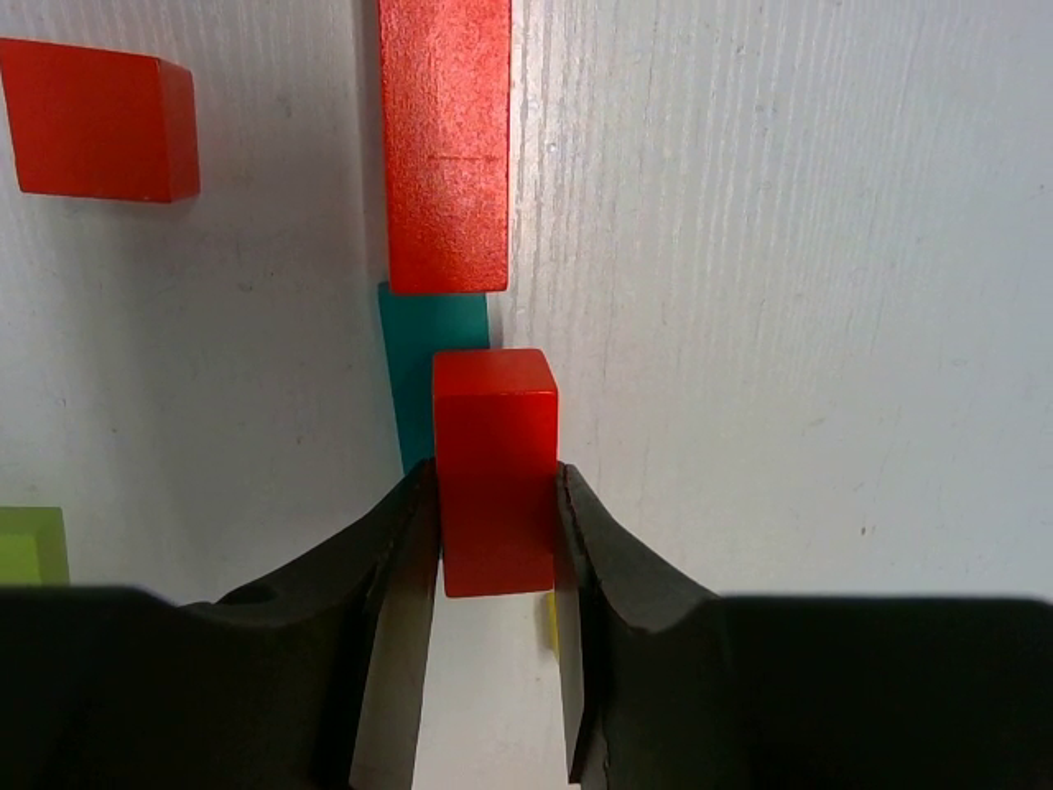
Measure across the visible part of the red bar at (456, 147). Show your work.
Real size ≈ 2.4 cm
Edges: (385, 147), (507, 147)
Size in pixels = 507 − 385 = 122 px
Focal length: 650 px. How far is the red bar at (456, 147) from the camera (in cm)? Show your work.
Distance = focal length × real size ÷ size in pixels = 650 × 2.4 ÷ 122 = 12.8 cm
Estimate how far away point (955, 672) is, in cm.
3.2
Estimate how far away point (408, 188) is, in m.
0.13
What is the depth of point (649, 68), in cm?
15.3
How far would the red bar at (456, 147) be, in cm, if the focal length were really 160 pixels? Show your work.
Distance = focal length × real size ÷ size in pixels = 160 × 2.4 ÷ 122 = 3.1 cm
